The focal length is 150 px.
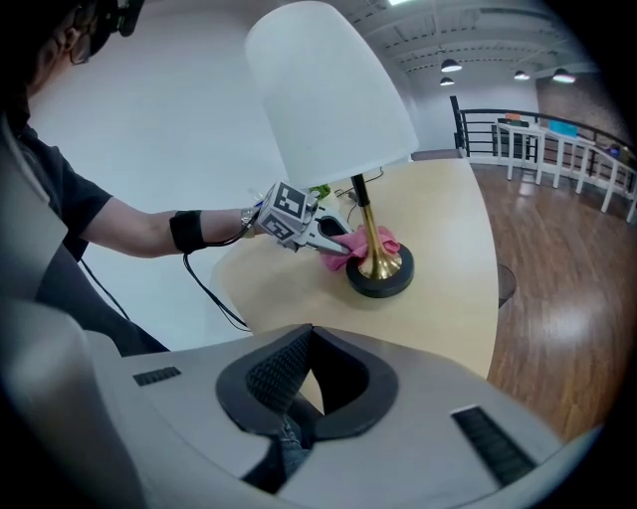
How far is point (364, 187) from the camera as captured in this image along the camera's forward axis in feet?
0.602

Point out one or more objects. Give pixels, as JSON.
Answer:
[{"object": "lamp", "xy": [333, 100]}]

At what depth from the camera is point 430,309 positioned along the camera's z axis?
0.190 metres

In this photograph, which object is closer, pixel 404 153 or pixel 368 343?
pixel 368 343

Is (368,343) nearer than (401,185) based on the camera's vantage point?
Yes

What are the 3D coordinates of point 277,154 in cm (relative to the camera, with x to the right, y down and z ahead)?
(-25.8, -66.6, 90.1)

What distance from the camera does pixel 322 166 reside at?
11.5 cm

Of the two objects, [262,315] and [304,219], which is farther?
[262,315]

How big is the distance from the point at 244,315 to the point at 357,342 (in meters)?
0.357

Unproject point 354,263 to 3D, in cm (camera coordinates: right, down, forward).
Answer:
(8.1, 2.5, 29.9)

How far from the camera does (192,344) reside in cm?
64.6

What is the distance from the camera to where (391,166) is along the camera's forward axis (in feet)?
2.347

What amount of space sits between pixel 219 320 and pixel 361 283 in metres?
0.907

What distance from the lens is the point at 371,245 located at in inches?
9.49

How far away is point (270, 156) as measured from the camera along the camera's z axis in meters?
0.871

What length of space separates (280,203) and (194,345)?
1.008 m

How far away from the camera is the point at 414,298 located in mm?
216

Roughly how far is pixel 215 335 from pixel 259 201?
2.760 ft
